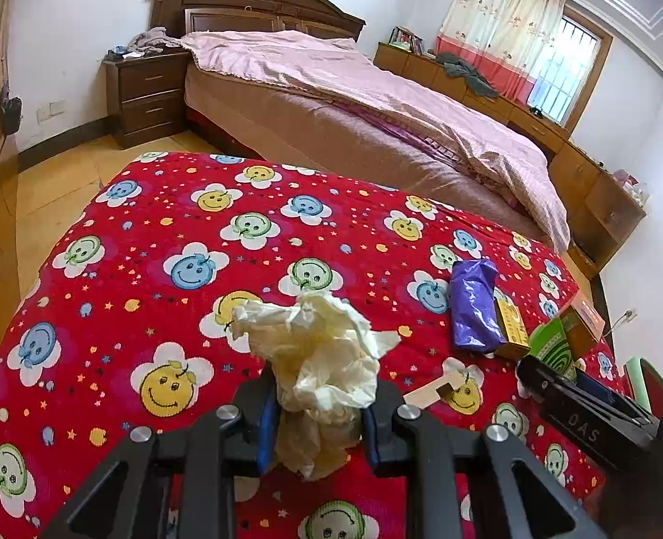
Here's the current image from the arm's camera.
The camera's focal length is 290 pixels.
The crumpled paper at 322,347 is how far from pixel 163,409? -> 8.2 centimeters
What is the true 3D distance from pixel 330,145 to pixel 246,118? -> 46.3 centimeters
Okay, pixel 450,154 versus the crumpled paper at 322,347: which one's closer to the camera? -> the crumpled paper at 322,347
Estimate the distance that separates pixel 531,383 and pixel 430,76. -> 338.7 centimeters
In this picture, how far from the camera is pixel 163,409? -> 10.3 centimeters
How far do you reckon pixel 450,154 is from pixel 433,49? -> 304.4 centimeters
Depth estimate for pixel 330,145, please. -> 92.9 centimeters
